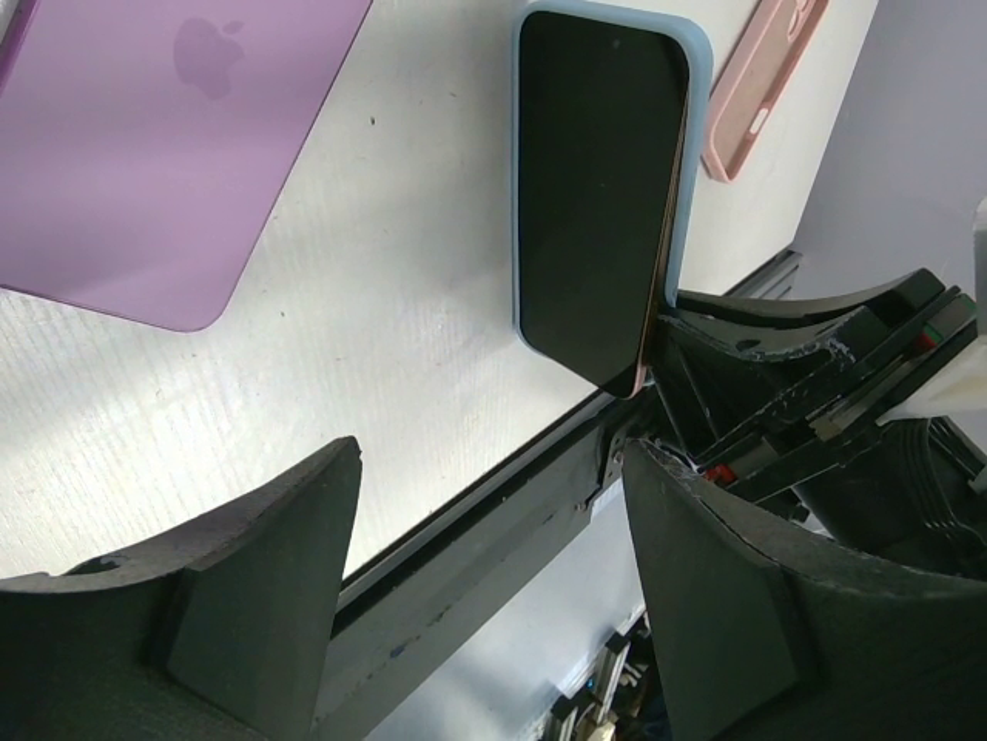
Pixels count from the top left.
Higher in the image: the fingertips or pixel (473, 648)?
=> the fingertips
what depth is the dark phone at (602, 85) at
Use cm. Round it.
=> 21
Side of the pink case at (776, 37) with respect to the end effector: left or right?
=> right
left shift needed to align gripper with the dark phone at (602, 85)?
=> no
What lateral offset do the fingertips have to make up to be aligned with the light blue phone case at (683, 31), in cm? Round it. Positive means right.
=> +6
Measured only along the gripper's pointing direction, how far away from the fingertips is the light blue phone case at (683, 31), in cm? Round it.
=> 13
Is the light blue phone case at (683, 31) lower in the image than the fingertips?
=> no
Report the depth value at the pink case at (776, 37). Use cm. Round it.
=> 40
